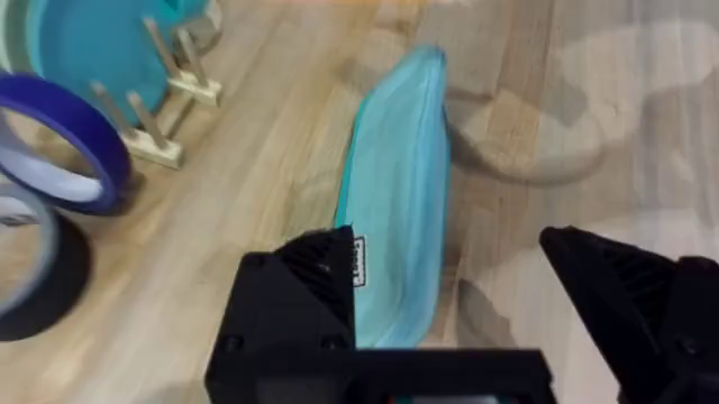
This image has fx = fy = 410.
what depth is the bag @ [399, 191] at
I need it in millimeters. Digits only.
253

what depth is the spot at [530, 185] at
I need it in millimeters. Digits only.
356

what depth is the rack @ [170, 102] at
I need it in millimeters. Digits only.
349

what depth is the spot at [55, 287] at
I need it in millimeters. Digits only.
259

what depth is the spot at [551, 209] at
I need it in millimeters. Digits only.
348

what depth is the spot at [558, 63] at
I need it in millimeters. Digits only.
423

